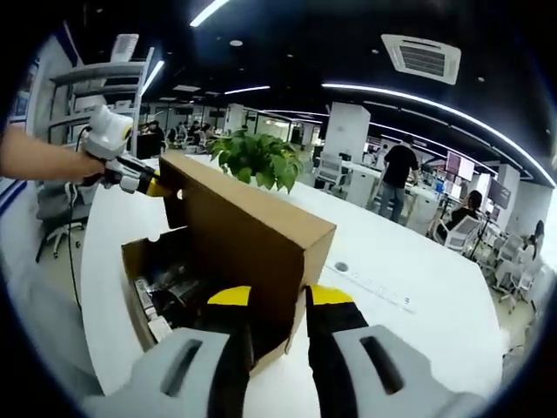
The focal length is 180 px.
Looking through the camera, the potted plant located at x=257, y=157 is about 2.1 ft away.
The z-distance from the camera to the spot at pixel x=177, y=104 is 16.9 ft.
The estimated depth of the spot at pixel x=319, y=129 from the camera is 18.4 ft.
The camera sees the spot at pixel x=339, y=158 at a depth of 10.3 ft.
Of the spot at pixel x=377, y=132 and the spot at pixel x=392, y=291, the more remote from the camera is the spot at pixel x=377, y=132.
Compared with the spot at pixel x=344, y=94, the spot at pixel x=176, y=106 is farther from the lens by 2.8 ft.
